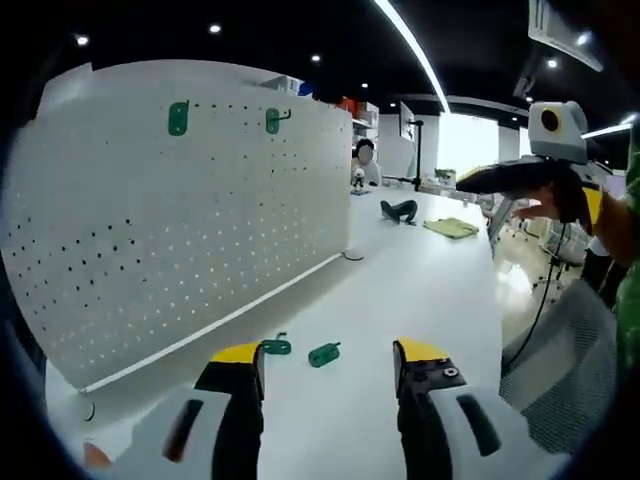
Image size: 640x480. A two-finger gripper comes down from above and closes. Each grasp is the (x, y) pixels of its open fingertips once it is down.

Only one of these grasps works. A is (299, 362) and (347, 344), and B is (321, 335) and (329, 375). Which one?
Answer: A

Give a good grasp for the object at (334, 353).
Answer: [[304, 366], [344, 344]]

